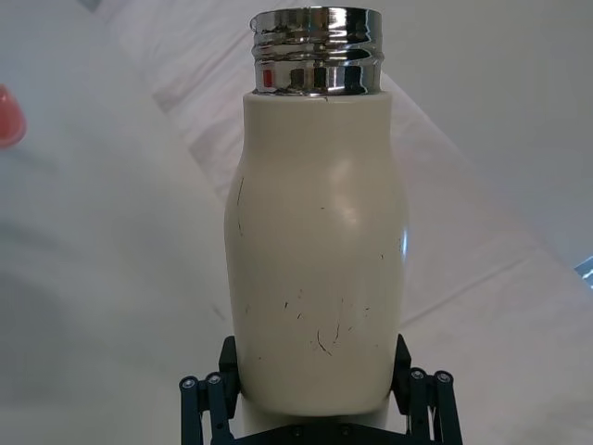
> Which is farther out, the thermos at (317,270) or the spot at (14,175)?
spot at (14,175)
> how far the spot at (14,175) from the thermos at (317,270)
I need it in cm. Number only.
25.1
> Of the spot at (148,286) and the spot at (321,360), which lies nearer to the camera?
spot at (321,360)
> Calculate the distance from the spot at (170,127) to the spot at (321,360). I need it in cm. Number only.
54.1
